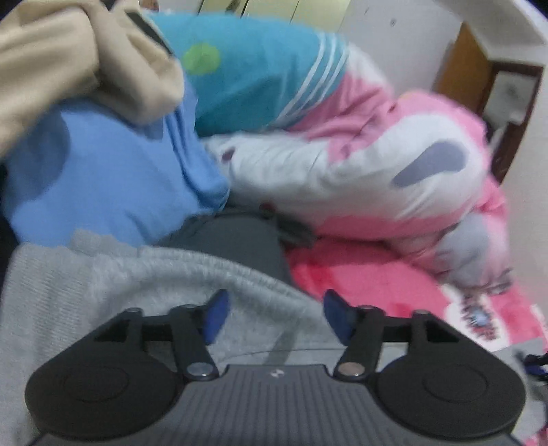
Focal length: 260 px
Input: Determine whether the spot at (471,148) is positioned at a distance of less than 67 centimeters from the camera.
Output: Yes.
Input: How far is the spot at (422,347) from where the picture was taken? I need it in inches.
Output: 2.6 inches.
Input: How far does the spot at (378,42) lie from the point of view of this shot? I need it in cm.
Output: 153.9 centimeters.
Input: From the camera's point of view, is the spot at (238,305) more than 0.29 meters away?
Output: No.
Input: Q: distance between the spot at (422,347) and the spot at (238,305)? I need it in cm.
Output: 10.3 centimeters.
